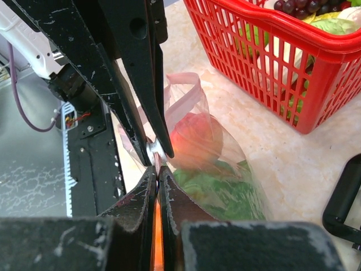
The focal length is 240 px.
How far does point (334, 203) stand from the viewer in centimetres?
35.6

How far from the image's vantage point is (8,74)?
2.640ft

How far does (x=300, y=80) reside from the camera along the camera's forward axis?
30.9cm

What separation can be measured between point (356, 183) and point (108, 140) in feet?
1.493

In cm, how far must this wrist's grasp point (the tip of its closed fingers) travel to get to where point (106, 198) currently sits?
36.3

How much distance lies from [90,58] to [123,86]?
0.070 feet

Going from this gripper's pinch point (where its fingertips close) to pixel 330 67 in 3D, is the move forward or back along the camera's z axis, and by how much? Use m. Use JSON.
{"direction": "forward", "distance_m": 0.103}

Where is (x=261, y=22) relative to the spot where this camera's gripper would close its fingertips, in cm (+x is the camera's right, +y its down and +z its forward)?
(10.0, -14.2, 11.9)

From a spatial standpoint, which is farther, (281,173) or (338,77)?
(281,173)

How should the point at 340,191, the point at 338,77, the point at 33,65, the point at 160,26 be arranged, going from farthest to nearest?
the point at 33,65 → the point at 340,191 → the point at 338,77 → the point at 160,26

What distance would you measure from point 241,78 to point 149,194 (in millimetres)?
420

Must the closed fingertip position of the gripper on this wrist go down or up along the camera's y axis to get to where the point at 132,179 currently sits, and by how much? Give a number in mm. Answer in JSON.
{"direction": "down", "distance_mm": 67}

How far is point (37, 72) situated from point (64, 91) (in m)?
0.061

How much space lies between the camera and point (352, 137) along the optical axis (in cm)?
40.8

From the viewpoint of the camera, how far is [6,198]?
53.7 centimetres

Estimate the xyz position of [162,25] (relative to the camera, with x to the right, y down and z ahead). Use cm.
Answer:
(-1.2, -7.0, 15.5)

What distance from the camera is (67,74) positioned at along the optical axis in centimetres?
49.1

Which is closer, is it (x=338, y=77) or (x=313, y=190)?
(x=338, y=77)

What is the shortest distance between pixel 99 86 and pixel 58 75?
0.430 meters

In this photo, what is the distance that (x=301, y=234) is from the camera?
0.109ft

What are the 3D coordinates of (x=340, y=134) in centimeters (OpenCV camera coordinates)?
(26.3, -0.2, 41.6)

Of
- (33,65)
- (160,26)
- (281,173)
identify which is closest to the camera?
(160,26)

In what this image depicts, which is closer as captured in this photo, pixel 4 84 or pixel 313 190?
pixel 313 190

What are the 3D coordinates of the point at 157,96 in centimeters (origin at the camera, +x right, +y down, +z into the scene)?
(-1.5, -2.5, 15.7)

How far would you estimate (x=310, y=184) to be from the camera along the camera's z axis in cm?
39.0

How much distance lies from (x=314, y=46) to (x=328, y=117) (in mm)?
238

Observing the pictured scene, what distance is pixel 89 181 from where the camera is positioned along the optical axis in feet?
1.629
